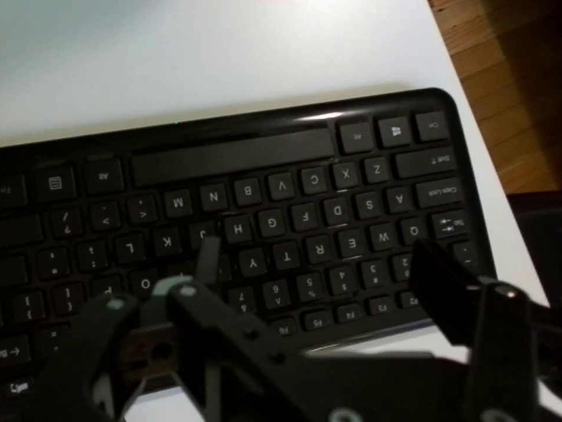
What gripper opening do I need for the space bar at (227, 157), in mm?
about 16 mm
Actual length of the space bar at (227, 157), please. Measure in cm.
about 11.1 cm
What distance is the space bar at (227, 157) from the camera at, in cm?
about 23.5 cm
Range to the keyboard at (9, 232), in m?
about 0.217 m
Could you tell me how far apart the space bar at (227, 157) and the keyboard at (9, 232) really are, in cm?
about 11.8 cm
